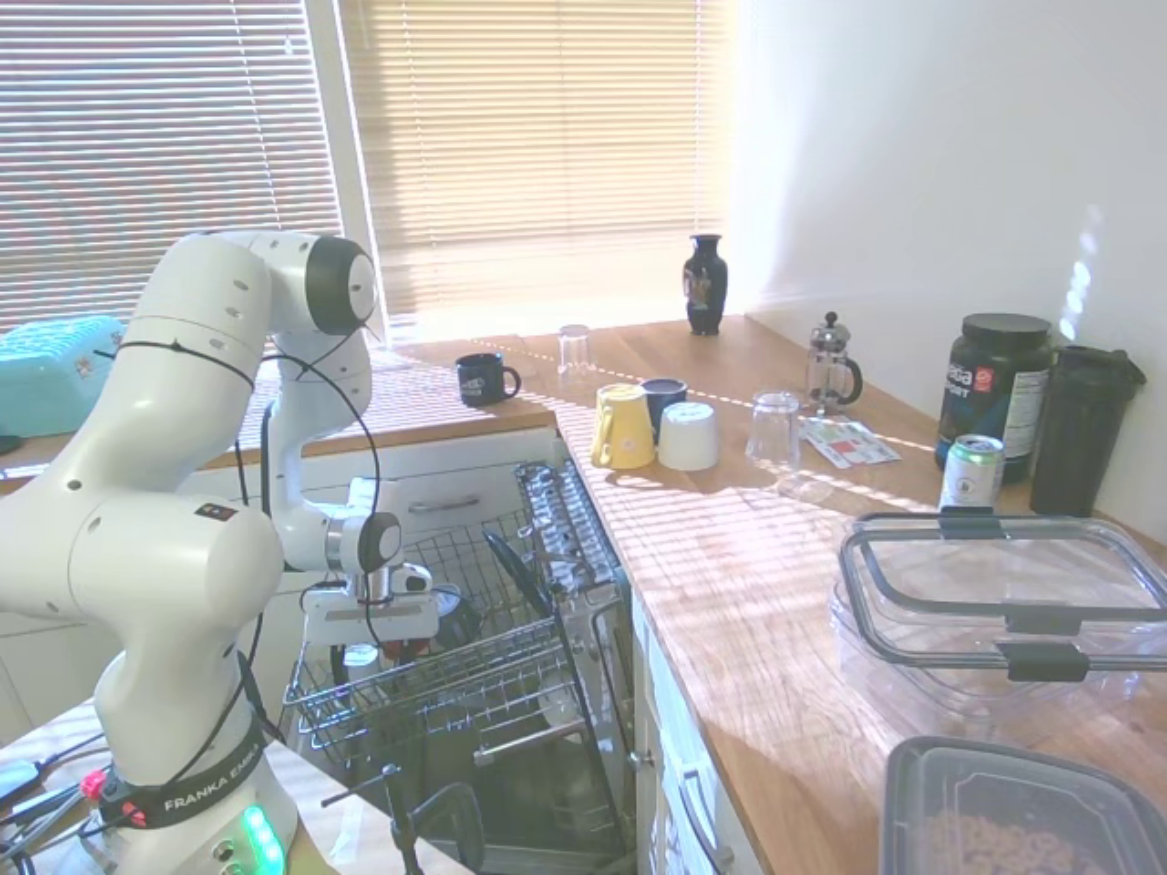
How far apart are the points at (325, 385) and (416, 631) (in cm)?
45.5
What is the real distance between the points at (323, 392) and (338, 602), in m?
0.375
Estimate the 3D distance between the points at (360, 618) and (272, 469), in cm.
28.9
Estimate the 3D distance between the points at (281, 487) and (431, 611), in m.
0.315
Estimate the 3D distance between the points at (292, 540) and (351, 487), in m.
0.125
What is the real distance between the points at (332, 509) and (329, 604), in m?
0.169
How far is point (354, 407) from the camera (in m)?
0.879
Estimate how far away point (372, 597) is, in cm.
106.1
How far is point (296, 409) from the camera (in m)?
0.870
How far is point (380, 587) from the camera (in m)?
1.064
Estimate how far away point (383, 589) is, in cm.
106.8
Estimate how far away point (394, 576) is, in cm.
107.5
